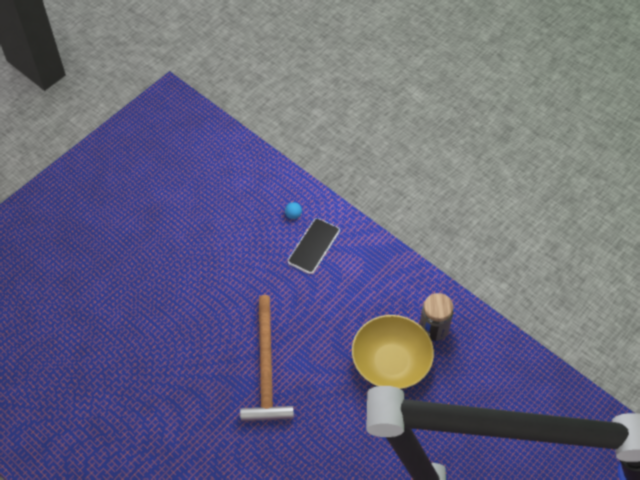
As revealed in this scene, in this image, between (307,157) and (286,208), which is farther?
(307,157)

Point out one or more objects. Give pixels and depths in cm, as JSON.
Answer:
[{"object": "phone", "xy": [313, 246], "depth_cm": 237.8}, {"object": "jar", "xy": [437, 316], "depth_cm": 217.3}]

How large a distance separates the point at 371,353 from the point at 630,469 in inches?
25.03

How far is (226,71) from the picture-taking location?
12.338 feet

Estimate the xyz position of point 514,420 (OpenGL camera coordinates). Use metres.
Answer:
(0.321, -0.298, -1.691)

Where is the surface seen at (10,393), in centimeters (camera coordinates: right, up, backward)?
(-66.1, -32.8, -219.0)

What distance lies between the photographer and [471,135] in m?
3.611

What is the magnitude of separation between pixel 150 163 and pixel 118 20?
1.564m

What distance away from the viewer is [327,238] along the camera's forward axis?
7.840 feet

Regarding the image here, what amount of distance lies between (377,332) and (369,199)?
4.141 ft

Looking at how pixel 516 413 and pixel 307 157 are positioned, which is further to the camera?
pixel 307 157

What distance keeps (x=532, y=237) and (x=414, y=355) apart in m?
1.284

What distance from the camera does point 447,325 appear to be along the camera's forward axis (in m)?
2.208

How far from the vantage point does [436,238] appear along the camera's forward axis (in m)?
3.386

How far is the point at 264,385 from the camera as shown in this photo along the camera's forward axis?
7.139 feet

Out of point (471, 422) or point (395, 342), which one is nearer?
point (471, 422)

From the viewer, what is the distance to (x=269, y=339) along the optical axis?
2237 mm

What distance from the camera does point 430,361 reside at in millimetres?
2188
